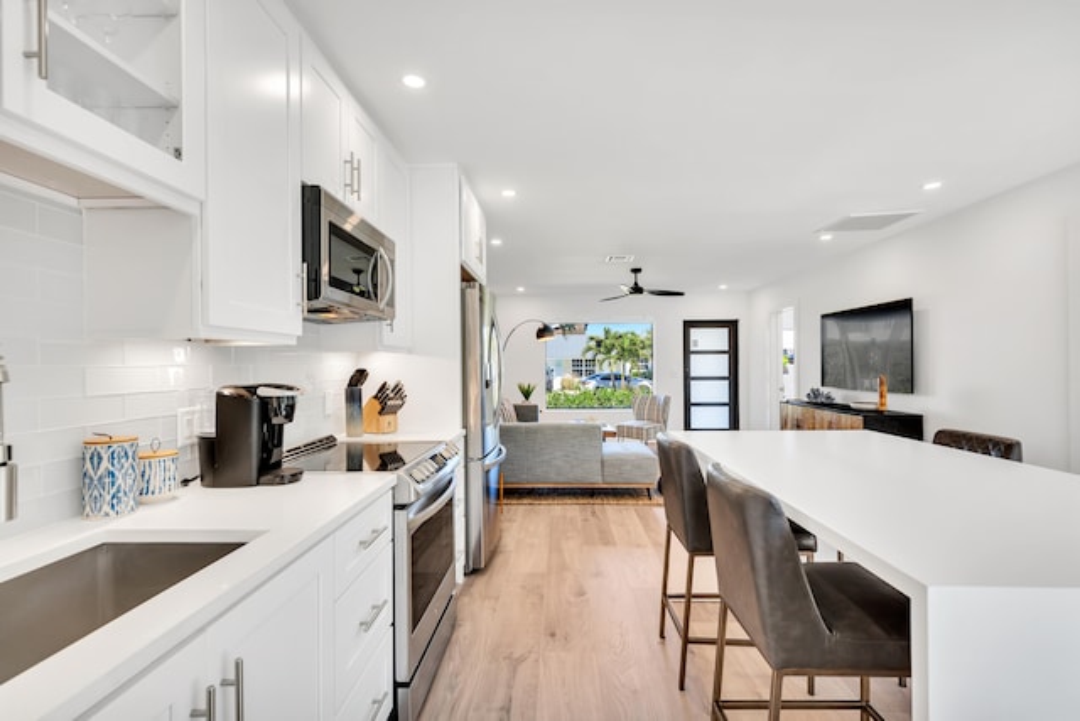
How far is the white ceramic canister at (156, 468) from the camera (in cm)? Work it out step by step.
Edges: (158, 440), (158, 502)
Real span ≈ 16.6 cm
Span in the image = 502 − 440 = 62 px
Focal length ≈ 520 px
Distance = focal length × real span / span in the image = 520 × 16.6 / 62 = 139.2 cm
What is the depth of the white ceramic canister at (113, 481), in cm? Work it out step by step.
Edges: (110, 434), (110, 517)
Real span ≈ 19.9 cm
Span in the image = 517 − 434 = 83 px
Distance = focal length × real span / span in the image = 520 × 19.9 / 83 = 124.7 cm
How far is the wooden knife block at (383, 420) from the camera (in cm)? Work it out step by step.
Edges: (373, 397), (373, 434)
Real span ≈ 19.2 cm
Span in the image = 434 − 397 = 37 px
Distance = focal length × real span / span in the image = 520 × 19.2 / 37 = 269.8 cm
